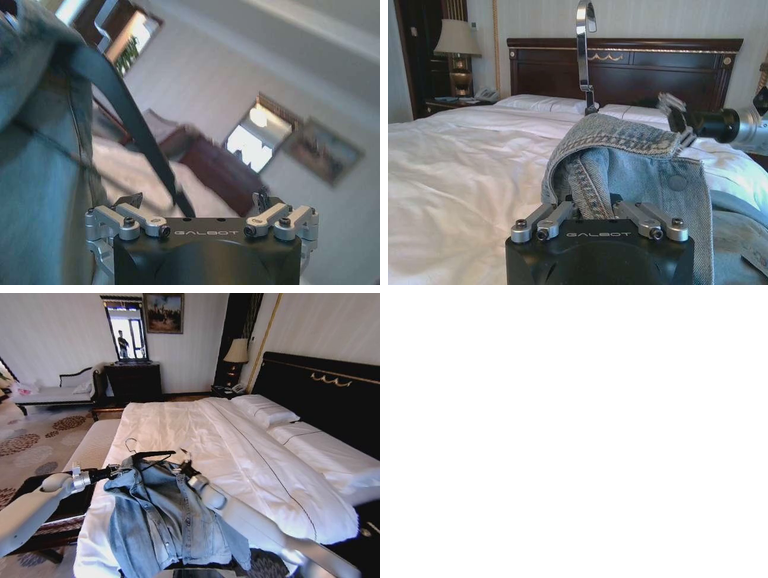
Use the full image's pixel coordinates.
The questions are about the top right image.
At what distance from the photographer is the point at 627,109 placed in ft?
5.47

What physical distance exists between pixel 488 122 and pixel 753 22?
181.8 centimetres

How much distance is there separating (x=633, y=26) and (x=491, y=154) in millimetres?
1580

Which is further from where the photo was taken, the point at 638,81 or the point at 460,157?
the point at 638,81

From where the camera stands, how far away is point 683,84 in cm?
179.3

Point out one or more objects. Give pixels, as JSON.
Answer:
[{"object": "denim", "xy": [626, 154]}, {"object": "hook", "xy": [585, 35]}]

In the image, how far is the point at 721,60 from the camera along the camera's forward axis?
1647mm

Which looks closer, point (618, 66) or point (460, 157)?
point (460, 157)

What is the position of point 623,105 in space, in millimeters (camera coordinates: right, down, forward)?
(347, -304, 1814)

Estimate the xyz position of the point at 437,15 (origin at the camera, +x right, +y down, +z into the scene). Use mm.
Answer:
(-1843, -1688, 3032)

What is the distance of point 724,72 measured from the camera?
5.431 ft

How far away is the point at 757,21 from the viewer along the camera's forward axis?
1.54 metres

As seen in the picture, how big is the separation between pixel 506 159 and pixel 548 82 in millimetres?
1539

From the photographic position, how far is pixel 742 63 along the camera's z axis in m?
1.63

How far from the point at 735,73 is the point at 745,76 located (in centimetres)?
6.9

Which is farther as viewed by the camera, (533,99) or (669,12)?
(533,99)

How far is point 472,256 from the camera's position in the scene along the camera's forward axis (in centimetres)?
42.2

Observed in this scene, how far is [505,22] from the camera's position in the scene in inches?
91.44
